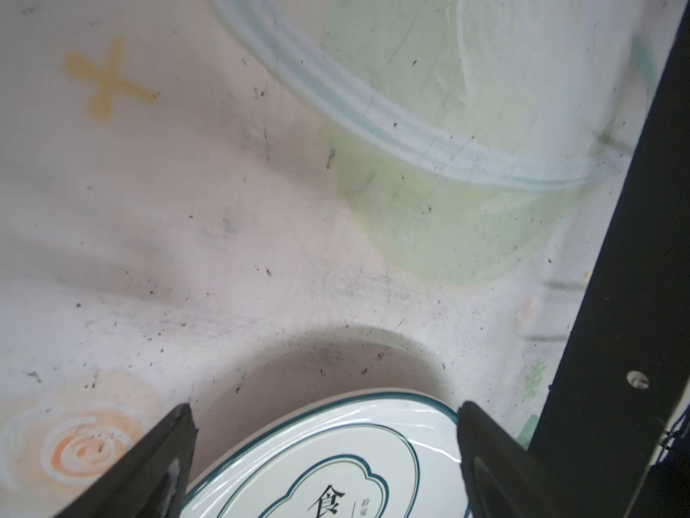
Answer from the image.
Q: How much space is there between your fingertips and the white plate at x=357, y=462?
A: Straight-line range from the fingertips to the white plate at x=357, y=462: 0.100 m.
